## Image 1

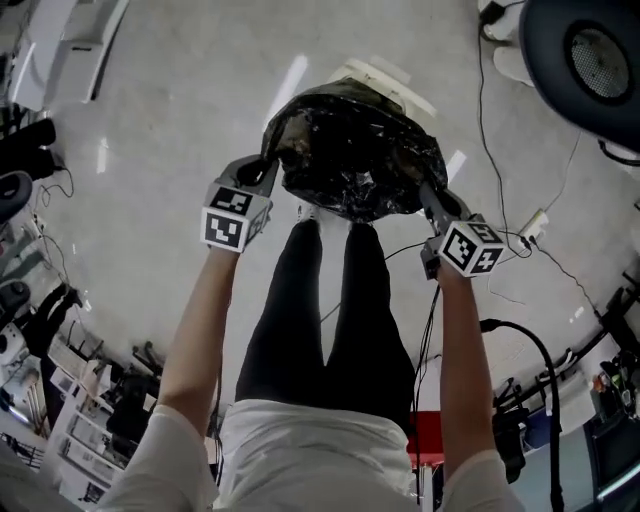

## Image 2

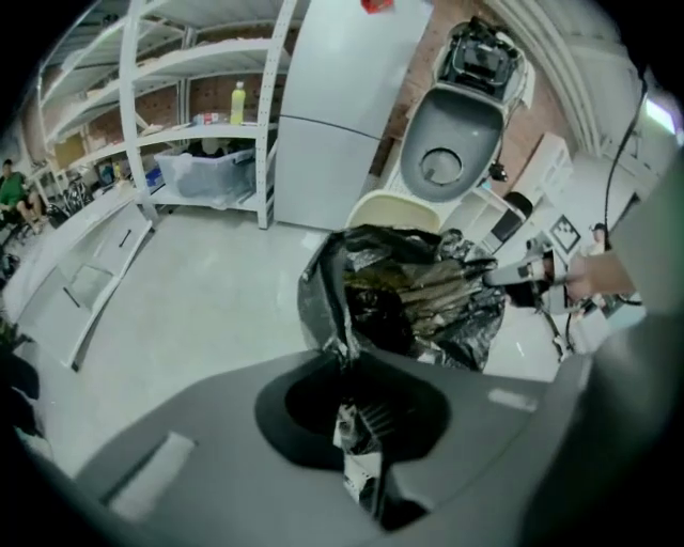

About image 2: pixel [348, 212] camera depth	41.2 inches
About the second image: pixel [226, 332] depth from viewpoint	23.9 inches
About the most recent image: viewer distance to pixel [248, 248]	35.9 inches
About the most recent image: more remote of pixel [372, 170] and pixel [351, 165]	Pixel [372, 170]
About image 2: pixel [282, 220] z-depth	41.3 inches
